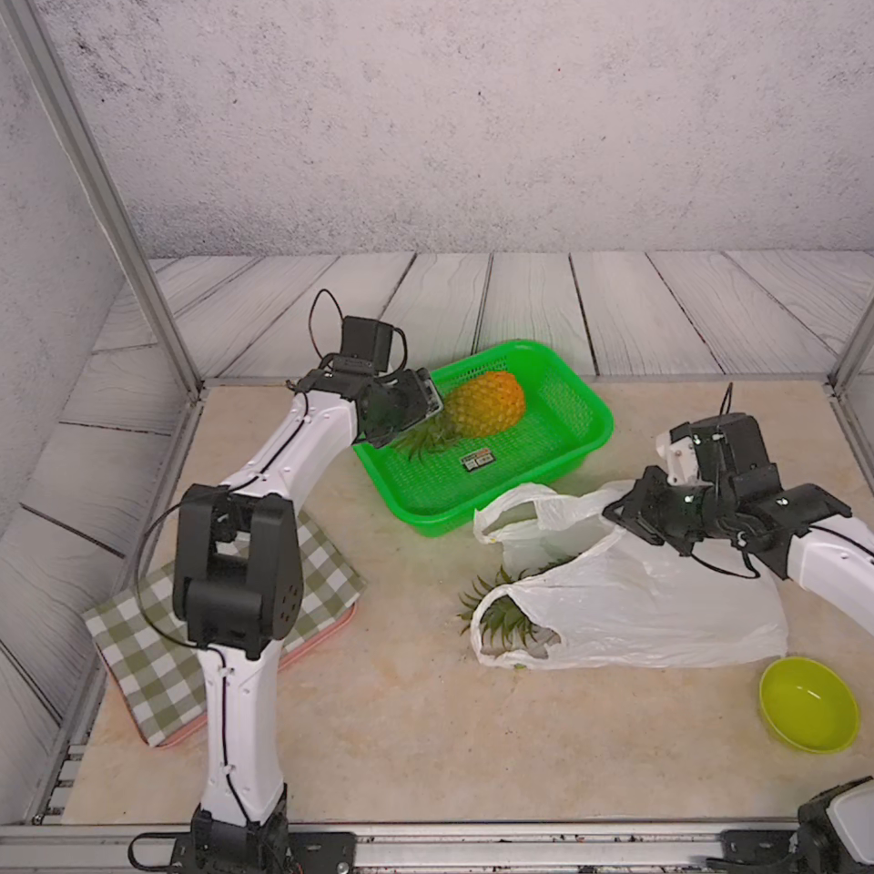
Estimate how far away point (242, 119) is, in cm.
92.4
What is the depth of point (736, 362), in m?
1.260
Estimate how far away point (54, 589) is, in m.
0.863
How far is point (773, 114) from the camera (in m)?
0.921
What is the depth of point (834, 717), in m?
0.841
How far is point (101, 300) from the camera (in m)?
1.010
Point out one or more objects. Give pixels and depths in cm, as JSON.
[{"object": "lime green bowl", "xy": [807, 706], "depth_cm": 85.4}, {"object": "aluminium base rail", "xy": [402, 871], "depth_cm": 75.9}]
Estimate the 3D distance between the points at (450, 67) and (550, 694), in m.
0.809
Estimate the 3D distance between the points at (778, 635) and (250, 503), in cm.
66.8
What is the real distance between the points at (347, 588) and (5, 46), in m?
0.776
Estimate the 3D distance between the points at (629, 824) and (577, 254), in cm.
78.9
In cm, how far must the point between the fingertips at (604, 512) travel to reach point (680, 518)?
13.2
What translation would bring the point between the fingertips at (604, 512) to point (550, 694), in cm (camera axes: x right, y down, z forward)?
-6.2, 23.7, 3.4
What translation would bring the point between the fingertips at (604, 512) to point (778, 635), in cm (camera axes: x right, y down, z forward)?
22.5, 15.8, 2.4
